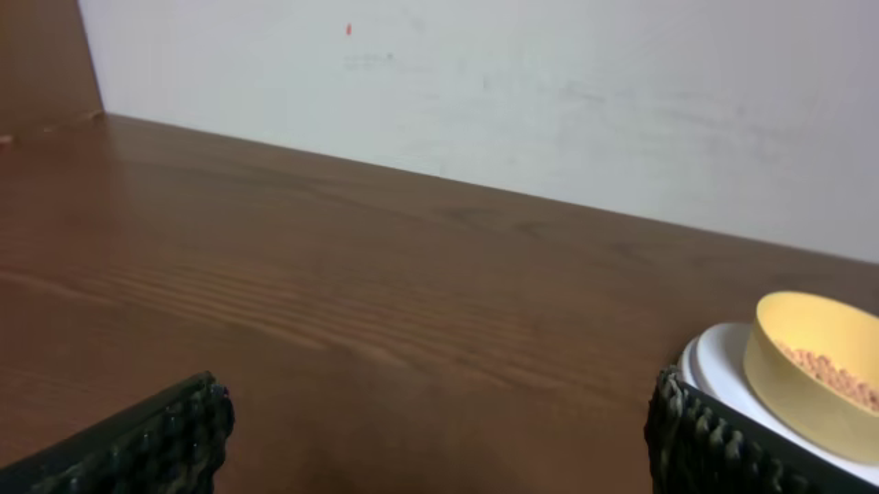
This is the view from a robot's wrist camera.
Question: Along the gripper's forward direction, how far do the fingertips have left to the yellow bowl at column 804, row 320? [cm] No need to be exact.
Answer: ~20 centimetres

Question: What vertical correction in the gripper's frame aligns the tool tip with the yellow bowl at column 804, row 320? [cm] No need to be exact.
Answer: down by 12 centimetres

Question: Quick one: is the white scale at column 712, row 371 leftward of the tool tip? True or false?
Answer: false

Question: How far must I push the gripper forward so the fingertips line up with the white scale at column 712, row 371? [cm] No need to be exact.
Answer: ~17 centimetres

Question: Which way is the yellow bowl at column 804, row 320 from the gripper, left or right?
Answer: right

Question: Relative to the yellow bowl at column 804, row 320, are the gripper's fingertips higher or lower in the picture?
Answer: lower

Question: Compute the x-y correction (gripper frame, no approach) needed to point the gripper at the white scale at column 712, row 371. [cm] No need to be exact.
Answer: right by 19 centimetres / down by 14 centimetres

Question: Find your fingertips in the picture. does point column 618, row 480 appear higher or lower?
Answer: lower

